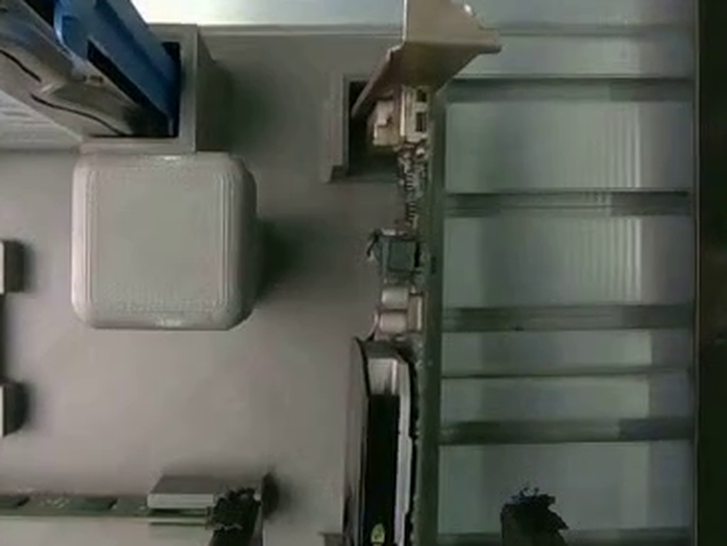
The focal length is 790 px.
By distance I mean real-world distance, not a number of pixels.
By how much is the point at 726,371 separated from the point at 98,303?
21.5 cm

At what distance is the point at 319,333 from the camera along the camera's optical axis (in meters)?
0.267

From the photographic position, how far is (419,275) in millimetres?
194

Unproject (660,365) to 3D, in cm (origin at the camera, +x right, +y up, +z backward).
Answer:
(10.3, -3.2, -27.6)

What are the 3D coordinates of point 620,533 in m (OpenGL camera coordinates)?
(0.090, -0.092, -0.276)

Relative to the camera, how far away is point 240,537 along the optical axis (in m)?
0.133

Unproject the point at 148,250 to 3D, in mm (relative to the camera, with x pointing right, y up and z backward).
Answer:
(-34, 4, -124)

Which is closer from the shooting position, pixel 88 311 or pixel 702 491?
pixel 88 311

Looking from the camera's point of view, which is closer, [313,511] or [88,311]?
[88,311]

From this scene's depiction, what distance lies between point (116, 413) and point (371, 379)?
11.2 cm

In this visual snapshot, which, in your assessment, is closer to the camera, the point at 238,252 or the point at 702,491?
the point at 238,252

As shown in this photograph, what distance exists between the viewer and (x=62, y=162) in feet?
0.859

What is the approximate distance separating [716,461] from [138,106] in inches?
8.46

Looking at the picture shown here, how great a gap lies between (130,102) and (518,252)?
140mm

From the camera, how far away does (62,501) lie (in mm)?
252

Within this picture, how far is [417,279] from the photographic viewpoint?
0.194 metres

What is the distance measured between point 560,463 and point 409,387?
10.8 cm

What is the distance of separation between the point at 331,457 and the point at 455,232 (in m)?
0.088

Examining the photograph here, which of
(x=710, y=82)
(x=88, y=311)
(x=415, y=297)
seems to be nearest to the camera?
(x=88, y=311)

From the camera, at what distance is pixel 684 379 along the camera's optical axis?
0.275 meters

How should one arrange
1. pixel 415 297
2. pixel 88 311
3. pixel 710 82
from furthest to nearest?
pixel 710 82 > pixel 415 297 > pixel 88 311

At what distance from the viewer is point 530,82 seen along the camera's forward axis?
0.274 m

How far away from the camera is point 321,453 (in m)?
0.267
